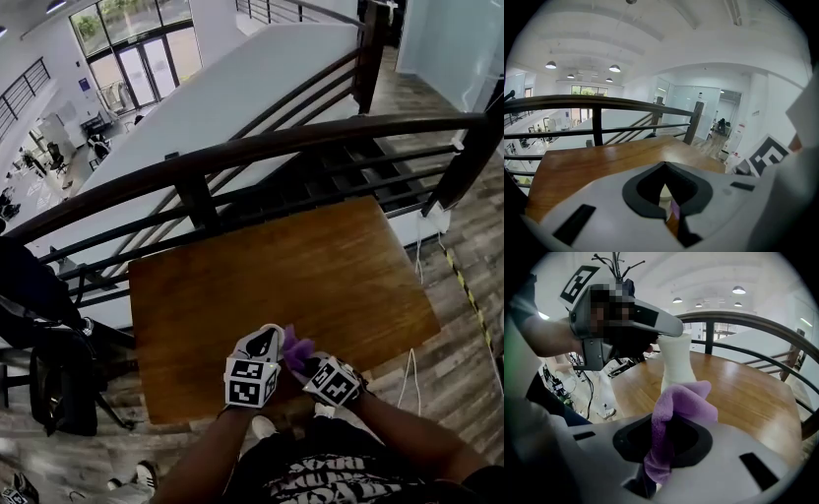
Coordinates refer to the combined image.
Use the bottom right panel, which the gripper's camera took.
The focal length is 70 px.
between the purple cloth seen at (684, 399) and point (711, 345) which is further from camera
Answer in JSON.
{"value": "point (711, 345)"}

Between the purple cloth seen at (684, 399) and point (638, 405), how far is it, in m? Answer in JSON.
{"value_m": 0.218}

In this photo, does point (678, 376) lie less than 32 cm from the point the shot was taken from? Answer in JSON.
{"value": true}

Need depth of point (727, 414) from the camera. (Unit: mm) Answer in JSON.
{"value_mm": 162}

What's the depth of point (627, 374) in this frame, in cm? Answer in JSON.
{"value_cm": 45.9}

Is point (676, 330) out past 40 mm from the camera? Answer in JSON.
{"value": true}

